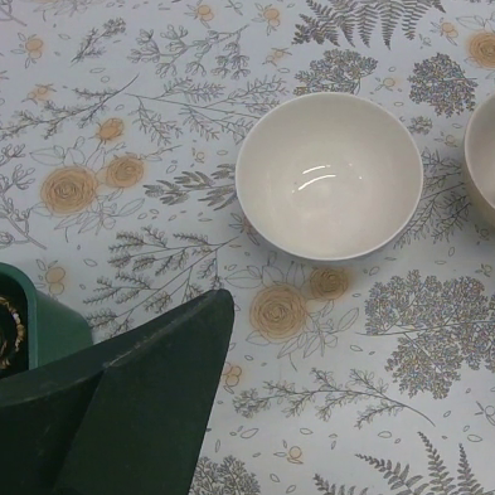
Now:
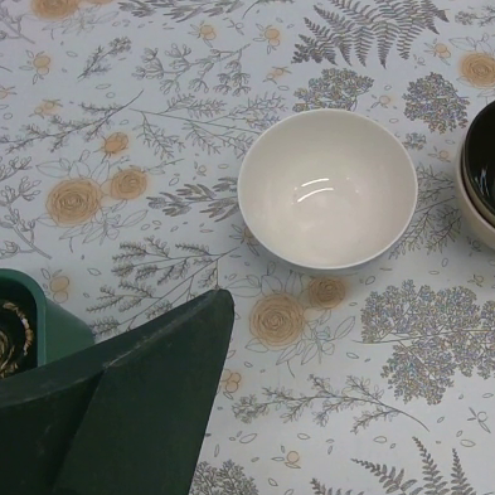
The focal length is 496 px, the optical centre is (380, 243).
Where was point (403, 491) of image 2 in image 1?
[408, 488]
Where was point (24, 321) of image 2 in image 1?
[15, 316]
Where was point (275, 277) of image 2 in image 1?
[276, 268]
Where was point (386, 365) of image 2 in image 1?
[390, 358]
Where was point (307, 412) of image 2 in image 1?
[310, 406]
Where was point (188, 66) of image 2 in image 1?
[185, 48]
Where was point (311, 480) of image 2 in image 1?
[314, 476]
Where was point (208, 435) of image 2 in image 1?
[209, 430]
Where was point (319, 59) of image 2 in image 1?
[321, 40]
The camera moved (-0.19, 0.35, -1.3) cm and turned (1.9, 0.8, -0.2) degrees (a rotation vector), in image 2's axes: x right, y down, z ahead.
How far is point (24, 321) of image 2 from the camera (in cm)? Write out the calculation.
Same point in image 1: (15, 316)
Lens distortion: too large to triangulate
Depth ≈ 26.5 cm
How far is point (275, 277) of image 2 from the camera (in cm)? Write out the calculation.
Same point in image 1: (276, 268)
Lens distortion: small
Without the rotation = (276, 268) rotated by (-1.9, -0.8, 0.2) degrees = (268, 284)
Disparity in x = 268 − 275 = -7 px, too small to triangulate
Depth ≈ 36.4 cm
